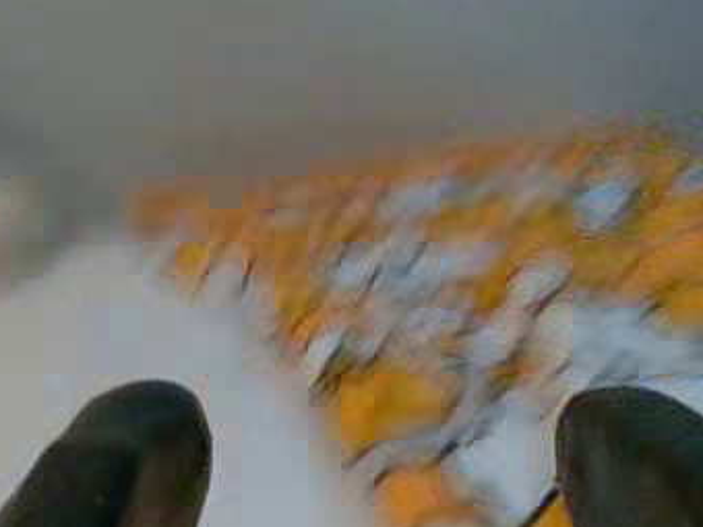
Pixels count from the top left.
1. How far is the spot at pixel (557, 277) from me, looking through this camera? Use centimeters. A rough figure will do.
81
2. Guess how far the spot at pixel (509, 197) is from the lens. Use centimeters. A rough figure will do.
104
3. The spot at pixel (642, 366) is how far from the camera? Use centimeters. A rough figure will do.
62
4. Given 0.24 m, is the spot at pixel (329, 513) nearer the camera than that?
No
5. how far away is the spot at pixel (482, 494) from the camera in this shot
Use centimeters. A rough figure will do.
46
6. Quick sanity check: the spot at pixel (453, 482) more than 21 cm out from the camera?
Yes
